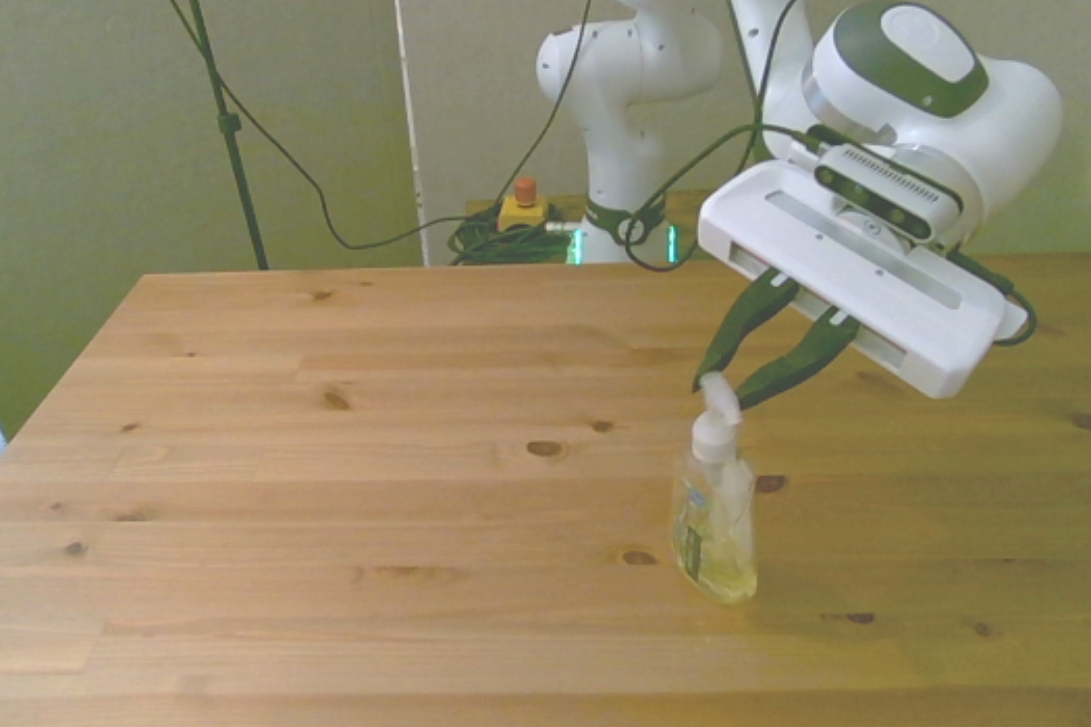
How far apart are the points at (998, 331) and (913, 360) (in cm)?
5.0
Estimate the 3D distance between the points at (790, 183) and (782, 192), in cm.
0.8
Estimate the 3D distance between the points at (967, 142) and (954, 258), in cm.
8.0
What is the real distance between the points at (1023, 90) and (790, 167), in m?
0.17
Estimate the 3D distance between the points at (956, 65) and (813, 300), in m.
0.18
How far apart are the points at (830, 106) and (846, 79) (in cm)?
2.5
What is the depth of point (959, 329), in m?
0.48
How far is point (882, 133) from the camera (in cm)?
57.1
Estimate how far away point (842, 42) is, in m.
0.56
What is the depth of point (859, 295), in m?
0.50
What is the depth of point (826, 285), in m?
0.51
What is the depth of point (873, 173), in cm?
53.3
